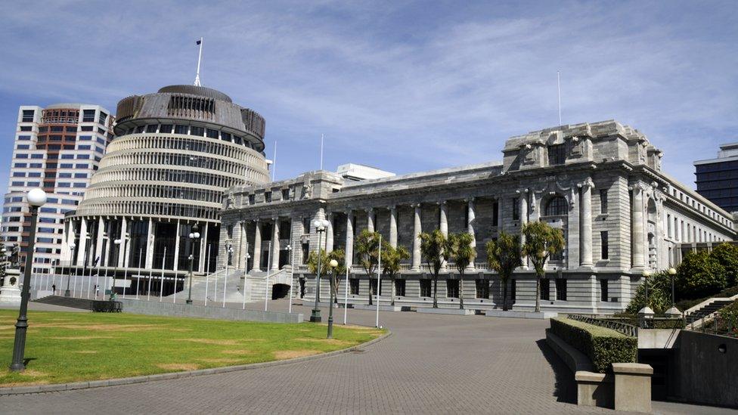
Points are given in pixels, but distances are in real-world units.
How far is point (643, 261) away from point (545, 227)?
12.7 m

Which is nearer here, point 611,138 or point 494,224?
point 611,138

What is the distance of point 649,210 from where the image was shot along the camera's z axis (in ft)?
230

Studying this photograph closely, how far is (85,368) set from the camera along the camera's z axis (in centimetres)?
1752

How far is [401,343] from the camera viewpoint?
3081 cm

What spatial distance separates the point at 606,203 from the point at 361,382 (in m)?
51.3

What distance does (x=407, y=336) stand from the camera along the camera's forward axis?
35.6 meters

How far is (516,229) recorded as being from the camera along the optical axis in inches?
2712

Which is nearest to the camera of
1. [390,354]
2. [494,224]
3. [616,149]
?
[390,354]

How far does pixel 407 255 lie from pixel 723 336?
4948 centimetres

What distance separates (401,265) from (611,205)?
2889 centimetres

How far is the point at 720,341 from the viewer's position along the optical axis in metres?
24.2

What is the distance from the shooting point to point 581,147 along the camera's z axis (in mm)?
63406

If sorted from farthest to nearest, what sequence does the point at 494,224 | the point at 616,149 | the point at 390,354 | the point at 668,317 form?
the point at 494,224 > the point at 616,149 > the point at 668,317 > the point at 390,354

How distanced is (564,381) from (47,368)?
15949 mm

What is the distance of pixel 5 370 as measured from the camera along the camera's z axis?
664 inches

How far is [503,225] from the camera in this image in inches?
2763

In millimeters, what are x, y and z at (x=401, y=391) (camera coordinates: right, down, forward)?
(939, 5245, 16844)

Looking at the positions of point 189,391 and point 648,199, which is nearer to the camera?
point 189,391

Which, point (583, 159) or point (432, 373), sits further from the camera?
point (583, 159)

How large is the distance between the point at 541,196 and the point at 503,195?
5497 millimetres

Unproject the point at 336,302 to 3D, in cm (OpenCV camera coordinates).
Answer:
(-437, 1265, 7838)

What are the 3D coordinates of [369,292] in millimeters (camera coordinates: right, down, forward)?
(49, 11159, 77062)
